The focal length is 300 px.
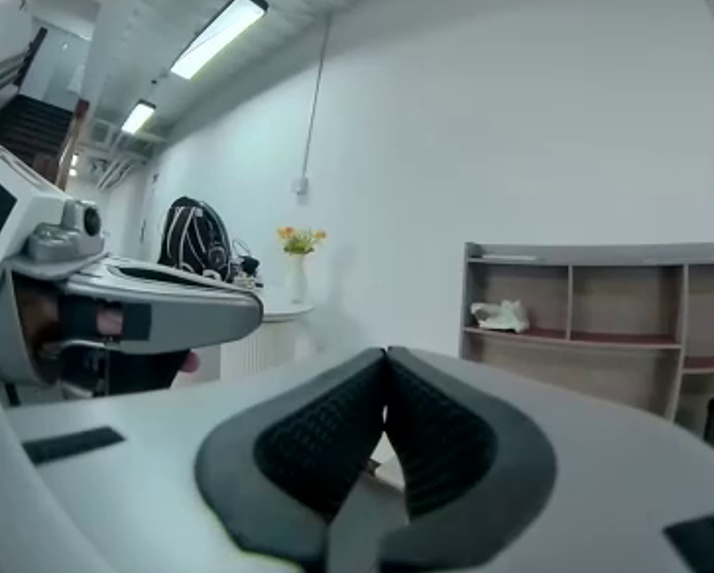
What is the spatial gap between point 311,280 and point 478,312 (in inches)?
35.58

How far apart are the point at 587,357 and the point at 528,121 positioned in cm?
81.6

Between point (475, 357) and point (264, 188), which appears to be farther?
point (264, 188)

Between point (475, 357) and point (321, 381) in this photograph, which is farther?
point (475, 357)

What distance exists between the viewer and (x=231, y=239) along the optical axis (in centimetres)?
213.1

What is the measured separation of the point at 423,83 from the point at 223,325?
1344mm

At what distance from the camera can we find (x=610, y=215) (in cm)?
69.7

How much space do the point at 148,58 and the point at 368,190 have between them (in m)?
2.81

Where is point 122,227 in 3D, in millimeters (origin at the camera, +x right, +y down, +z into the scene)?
(-4432, -853, 4893)

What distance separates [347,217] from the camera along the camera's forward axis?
1.39 m

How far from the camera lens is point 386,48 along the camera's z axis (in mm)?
1209

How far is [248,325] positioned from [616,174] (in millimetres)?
1043

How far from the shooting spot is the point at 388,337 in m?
1.25

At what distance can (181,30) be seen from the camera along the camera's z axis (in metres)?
1.69

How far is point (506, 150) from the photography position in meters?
0.89

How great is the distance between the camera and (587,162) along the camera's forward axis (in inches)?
28.34

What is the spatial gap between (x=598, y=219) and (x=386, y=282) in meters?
0.83

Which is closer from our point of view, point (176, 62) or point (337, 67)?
point (337, 67)

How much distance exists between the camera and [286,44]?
183.0cm

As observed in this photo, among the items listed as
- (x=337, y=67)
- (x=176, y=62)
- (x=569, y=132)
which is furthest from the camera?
(x=176, y=62)

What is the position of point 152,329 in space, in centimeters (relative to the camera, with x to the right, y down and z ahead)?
(-10.0, 2.5, 13.8)

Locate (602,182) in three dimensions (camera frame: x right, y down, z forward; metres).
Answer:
(0.761, -0.282, 0.698)

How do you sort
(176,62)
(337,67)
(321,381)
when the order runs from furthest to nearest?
1. (176,62)
2. (337,67)
3. (321,381)
